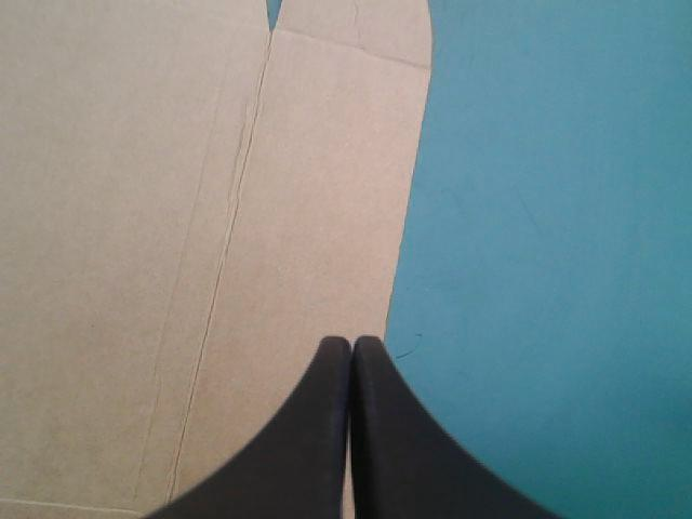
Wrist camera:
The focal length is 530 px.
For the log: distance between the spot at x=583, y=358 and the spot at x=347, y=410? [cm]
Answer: Straight line: 27.9 cm.
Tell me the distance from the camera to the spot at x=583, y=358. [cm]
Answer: About 33.1 cm.
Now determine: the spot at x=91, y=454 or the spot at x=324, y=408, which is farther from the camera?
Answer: The spot at x=91, y=454, it's more distant.
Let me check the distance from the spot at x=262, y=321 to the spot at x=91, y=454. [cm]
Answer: Estimated: 10.6 cm.
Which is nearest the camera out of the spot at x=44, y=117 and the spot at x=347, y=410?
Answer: The spot at x=347, y=410, by the look of it.
